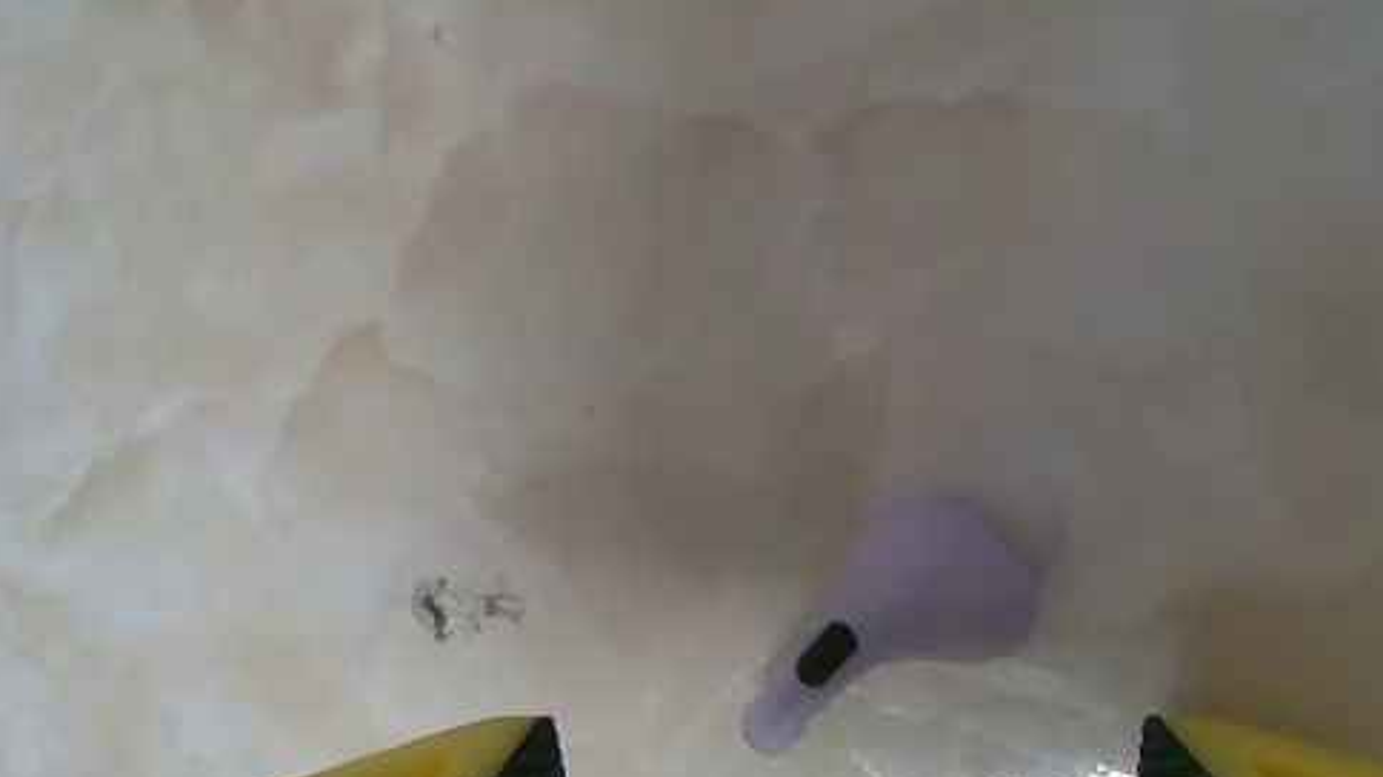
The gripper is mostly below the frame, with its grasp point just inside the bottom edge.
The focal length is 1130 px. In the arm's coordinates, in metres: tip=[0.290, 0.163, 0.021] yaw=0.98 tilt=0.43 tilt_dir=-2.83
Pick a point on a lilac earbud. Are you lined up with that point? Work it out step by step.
Lilac earbud: at (932, 587)
Going straight down, the gripper lands at: (896, 704)
Offset right in the picture ≈ 0.003 m
Offset up in the picture ≈ 0.013 m
Picture right, in the arm's axes = (cos(yaw), sin(yaw)) = (cos(0.98), sin(0.98)) = (0.557, 0.830)
Picture up, in the arm's axes = (-sin(yaw), cos(yaw)) = (-0.830, 0.557)
Move = offset right · picture right + offset up · picture up = 0.003 · (0.557, 0.830) + 0.013 · (-0.830, 0.557) = (-0.009, 0.010) m
Goal = tip + move = (0.290, 0.163) + (-0.009, 0.010) = (0.281, 0.173) m
Length of the move = √((-0.009)² + 0.010²) = 0.013 m
Lined up (within 0.02 m)? 0.013 < 0.02, so yes
